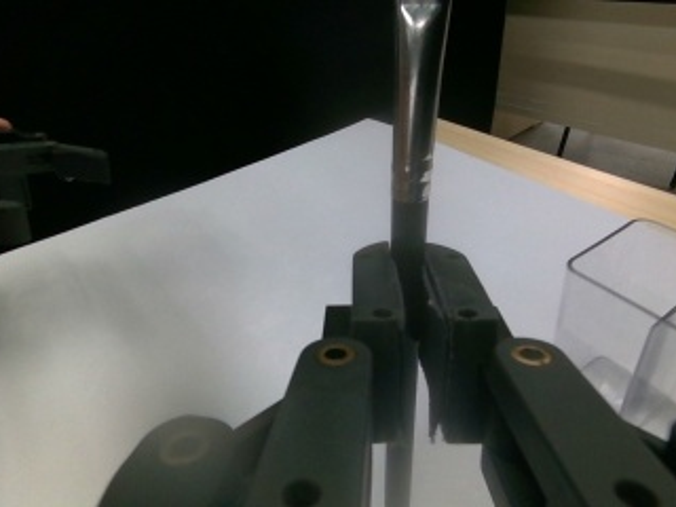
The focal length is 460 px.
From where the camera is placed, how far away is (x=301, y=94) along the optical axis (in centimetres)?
95.6

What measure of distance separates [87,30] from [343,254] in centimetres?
64.8

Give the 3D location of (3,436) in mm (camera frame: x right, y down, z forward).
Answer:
(-207, 114, 296)

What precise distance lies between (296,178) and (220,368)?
0.27 metres

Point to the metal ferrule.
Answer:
(415, 117)

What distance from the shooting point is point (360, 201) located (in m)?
0.47

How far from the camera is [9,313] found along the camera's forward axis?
398mm

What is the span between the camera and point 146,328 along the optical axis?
35.8 centimetres

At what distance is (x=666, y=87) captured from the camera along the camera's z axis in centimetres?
121.5

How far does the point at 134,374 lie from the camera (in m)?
0.32

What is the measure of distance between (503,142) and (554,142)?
156.9 cm

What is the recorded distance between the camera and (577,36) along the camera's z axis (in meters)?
1.35

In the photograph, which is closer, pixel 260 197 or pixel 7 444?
pixel 7 444

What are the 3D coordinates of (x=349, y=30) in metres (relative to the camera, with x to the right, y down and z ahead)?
(0.025, -0.463, 0.948)

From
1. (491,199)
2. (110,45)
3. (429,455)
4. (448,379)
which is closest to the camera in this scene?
(448,379)

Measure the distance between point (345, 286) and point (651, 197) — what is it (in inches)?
12.88

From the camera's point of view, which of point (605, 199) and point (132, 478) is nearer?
point (132, 478)

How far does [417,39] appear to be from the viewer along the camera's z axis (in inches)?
2.58
